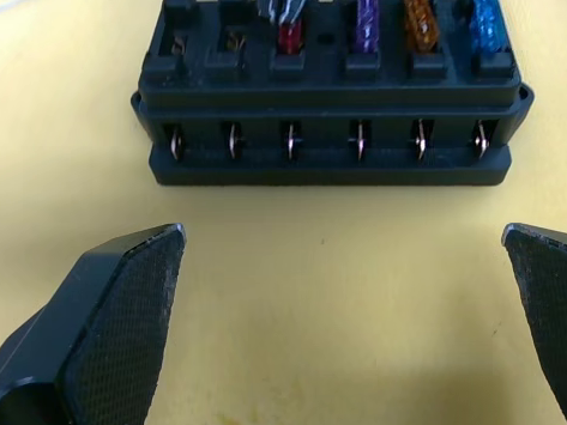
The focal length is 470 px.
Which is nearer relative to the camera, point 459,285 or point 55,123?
point 459,285

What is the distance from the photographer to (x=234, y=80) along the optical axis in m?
0.114

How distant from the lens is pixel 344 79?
0.112 m

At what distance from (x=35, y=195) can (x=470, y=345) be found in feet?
0.410

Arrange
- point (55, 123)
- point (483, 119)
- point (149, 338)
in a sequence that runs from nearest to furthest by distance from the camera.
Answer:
point (149, 338)
point (483, 119)
point (55, 123)

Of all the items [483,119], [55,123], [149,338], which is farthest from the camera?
[55,123]

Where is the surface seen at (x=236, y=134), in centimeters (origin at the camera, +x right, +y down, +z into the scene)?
(-1.2, -2.1, 12.4)

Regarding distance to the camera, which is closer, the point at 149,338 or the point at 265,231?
the point at 149,338

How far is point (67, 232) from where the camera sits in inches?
5.23

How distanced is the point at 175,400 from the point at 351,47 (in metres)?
0.093

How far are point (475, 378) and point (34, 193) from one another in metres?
0.129

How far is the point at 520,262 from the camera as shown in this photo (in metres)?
0.094

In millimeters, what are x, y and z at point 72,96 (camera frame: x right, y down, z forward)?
(-70, -39, 158)

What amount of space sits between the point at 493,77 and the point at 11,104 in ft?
0.490

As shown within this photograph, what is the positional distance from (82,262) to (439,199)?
0.302 ft

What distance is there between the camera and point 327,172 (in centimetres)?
12.6

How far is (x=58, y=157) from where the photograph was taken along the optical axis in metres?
0.146

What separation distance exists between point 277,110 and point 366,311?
0.054 meters

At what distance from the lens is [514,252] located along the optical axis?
9.6 cm

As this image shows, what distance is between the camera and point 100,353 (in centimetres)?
6.4

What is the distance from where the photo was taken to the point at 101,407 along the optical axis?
0.064 m

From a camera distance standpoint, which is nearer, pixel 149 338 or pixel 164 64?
pixel 149 338

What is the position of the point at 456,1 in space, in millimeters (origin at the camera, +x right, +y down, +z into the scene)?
(47, -58, 125)
